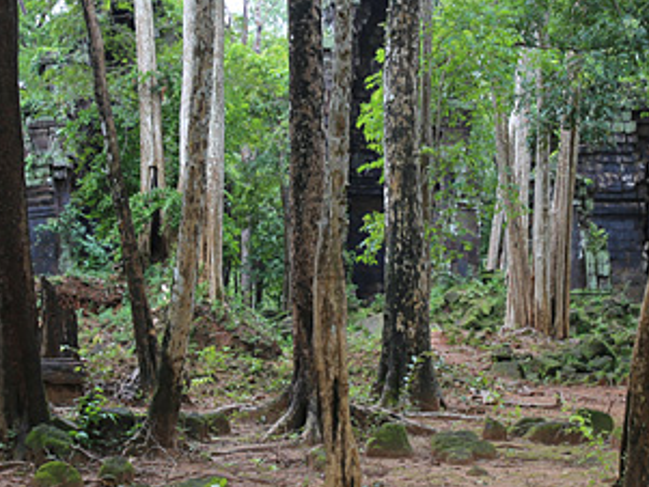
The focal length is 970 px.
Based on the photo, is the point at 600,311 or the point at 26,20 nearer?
the point at 600,311

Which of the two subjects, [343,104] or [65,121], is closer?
[343,104]

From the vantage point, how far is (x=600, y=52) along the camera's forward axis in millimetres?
13570

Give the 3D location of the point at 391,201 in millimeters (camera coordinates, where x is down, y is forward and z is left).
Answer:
(-452, 10164, -712)

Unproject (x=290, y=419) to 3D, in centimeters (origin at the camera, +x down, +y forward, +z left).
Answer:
(163, 925, 31)

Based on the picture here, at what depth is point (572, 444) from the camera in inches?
358

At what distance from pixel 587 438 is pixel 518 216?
787cm

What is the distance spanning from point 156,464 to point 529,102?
11.1 metres

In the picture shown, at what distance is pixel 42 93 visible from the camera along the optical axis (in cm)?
2192

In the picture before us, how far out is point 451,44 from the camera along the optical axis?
1334 centimetres

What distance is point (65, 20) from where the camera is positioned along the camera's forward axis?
20931mm

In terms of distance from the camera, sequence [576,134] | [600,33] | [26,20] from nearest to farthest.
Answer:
[600,33] → [576,134] → [26,20]

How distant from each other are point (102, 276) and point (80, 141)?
169 inches

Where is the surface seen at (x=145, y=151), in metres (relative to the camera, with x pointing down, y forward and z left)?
(-1.70, 17.82, 3.27)

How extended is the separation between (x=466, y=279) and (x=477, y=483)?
17610 millimetres

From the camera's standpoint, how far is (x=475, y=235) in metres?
25.2

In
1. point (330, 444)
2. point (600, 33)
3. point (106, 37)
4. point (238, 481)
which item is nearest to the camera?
point (330, 444)

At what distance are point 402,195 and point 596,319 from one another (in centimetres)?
979

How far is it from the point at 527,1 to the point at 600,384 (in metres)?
5.87

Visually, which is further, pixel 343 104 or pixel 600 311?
pixel 600 311

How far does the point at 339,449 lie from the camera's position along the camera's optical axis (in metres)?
4.35

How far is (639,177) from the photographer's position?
2358 cm

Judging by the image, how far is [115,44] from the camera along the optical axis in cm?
2148
